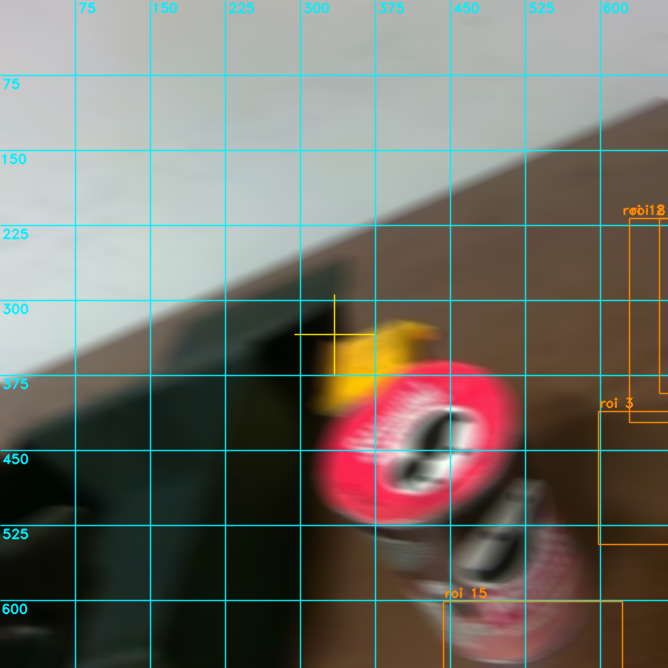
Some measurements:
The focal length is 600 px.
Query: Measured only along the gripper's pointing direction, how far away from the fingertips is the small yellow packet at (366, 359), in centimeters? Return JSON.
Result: {"answer_cm": 28.3}
